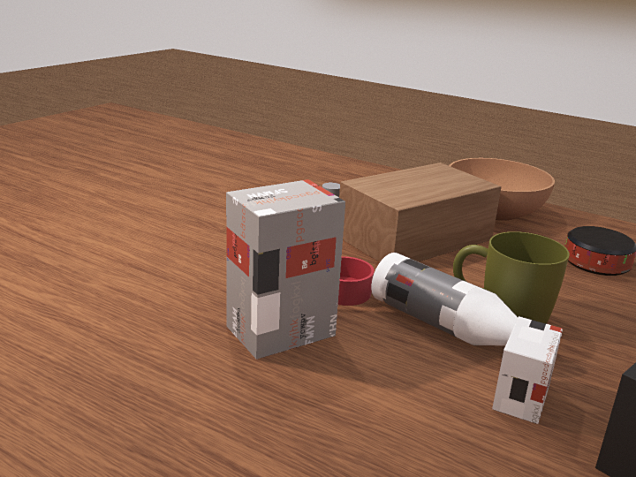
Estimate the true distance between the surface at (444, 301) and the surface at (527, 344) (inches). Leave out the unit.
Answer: 4.6
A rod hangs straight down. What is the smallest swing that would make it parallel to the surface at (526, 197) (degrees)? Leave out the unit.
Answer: 6
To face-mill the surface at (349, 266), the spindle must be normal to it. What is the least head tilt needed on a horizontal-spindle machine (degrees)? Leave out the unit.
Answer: 1
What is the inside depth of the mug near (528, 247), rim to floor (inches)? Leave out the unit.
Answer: 3.1
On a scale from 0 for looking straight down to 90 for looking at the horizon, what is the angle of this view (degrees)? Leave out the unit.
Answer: 66
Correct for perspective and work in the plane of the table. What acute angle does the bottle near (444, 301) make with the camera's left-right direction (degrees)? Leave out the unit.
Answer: 43
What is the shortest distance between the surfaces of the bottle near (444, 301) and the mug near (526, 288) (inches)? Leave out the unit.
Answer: 0.4
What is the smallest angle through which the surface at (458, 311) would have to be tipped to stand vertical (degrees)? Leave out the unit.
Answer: 26
